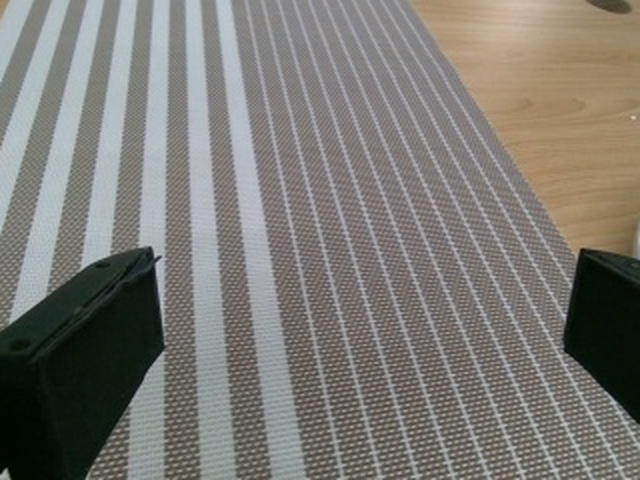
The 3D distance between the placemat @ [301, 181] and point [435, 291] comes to 0.087 metres.
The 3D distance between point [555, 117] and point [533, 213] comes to 0.101 metres.
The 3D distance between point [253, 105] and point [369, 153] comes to 0.076 metres.
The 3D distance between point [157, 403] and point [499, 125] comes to 0.252 metres.
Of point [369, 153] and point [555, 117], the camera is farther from point [555, 117].
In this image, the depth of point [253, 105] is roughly 0.259 metres.
